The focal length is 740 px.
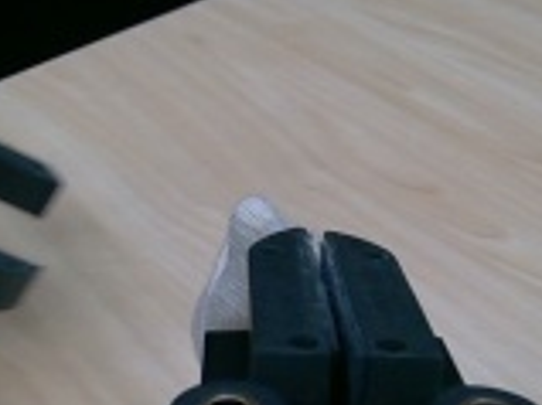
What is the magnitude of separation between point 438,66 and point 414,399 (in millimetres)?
418

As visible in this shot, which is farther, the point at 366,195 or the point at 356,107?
the point at 356,107

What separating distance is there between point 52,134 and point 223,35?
0.463 feet

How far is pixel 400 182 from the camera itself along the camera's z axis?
0.387m

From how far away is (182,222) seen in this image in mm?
368

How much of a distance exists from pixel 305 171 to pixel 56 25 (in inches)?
33.55

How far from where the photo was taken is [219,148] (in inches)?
16.29

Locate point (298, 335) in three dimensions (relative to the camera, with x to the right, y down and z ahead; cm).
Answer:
(0.3, 1.5, 8.1)

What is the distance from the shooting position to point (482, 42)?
0.490m

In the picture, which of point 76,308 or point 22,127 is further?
point 22,127

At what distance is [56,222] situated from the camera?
0.371 meters

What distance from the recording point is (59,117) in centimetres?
44.3

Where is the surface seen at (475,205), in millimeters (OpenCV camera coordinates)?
(101, 2, 372)

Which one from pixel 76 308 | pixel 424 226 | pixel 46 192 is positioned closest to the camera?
pixel 46 192

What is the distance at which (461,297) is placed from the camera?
32.5 centimetres

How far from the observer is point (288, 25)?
1.686ft

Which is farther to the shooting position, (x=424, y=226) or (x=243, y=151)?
(x=243, y=151)

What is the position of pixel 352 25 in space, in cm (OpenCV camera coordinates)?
(5.5, -11.8, 51.1)

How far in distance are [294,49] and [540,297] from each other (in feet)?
0.789

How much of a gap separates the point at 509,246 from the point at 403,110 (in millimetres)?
118

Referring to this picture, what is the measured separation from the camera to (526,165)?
394 millimetres

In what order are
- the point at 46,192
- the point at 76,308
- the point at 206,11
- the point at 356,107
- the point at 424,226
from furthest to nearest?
1. the point at 206,11
2. the point at 356,107
3. the point at 424,226
4. the point at 76,308
5. the point at 46,192

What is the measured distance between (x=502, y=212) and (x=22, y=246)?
0.236m
